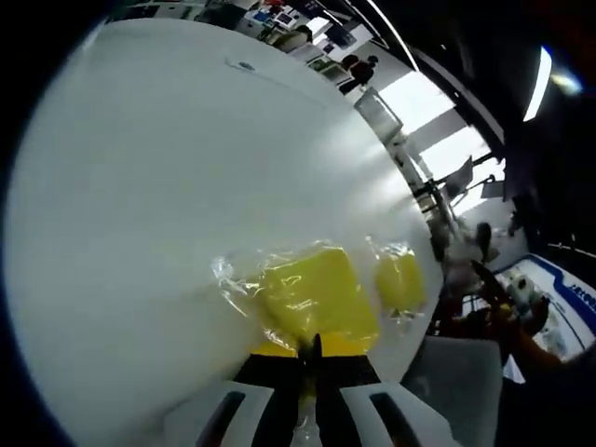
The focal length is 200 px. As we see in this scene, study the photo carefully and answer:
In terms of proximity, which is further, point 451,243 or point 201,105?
point 451,243

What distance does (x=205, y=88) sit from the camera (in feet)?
0.513

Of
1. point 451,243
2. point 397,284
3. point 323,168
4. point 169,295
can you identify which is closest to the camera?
point 169,295

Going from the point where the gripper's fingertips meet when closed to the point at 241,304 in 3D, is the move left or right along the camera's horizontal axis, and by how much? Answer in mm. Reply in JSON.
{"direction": "left", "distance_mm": 38}

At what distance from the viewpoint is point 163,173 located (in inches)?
4.10

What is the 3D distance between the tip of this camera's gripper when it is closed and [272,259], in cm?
4.7

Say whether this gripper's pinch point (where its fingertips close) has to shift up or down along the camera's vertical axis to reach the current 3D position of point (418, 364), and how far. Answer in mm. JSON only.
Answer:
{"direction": "down", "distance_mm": 142}

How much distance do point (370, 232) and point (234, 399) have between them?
259 millimetres

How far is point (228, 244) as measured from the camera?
124 millimetres

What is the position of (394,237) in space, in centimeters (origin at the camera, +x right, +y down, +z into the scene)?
(15.9, -0.5, 33.9)

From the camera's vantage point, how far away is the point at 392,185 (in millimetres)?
483

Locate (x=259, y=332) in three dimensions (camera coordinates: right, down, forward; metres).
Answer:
(-0.031, 0.059, 0.113)

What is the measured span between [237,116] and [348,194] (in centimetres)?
17.9

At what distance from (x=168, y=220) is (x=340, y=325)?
0.124 metres

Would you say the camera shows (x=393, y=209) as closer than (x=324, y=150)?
No

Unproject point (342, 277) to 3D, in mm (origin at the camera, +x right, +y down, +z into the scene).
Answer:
(22, 25, 125)

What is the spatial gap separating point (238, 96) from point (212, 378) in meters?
0.285

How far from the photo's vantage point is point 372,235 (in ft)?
0.897

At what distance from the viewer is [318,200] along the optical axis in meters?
0.214

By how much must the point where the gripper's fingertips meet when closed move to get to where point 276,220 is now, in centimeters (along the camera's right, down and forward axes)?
(-2.4, -6.6, 3.7)

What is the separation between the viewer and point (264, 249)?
14.3 cm

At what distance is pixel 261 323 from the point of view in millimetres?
112

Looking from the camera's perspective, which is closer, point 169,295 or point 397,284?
point 169,295

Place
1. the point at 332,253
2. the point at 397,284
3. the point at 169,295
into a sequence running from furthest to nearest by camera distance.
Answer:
1. the point at 397,284
2. the point at 332,253
3. the point at 169,295

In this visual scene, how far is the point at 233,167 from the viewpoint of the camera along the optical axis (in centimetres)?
15.0

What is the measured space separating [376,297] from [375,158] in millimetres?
407

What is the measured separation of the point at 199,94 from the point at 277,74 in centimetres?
25.6
